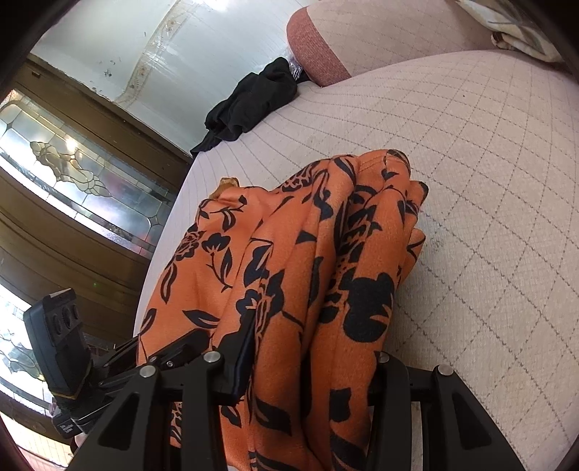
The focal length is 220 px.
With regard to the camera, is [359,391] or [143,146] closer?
[359,391]

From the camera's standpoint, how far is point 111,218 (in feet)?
2.428

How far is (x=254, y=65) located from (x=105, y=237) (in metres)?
0.917

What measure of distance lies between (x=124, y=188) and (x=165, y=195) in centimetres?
23.5

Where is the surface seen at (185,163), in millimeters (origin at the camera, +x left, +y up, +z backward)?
(590, 501, -1047)

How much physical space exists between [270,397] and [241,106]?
0.582 meters

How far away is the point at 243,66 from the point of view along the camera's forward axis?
57.8 cm

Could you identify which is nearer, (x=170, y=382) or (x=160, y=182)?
(x=170, y=382)

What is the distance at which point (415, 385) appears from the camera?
64 millimetres

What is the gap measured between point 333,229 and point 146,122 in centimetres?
128.7

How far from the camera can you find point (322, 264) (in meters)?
0.083

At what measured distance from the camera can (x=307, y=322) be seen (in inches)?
3.20

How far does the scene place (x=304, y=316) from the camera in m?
0.080

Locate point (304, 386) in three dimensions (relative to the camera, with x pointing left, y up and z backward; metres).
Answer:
(-0.005, -0.052, -0.076)

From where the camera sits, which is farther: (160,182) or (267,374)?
(160,182)

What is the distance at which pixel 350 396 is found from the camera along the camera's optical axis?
0.065 meters

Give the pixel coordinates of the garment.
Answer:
[290,261]

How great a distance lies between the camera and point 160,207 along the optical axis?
3.125ft
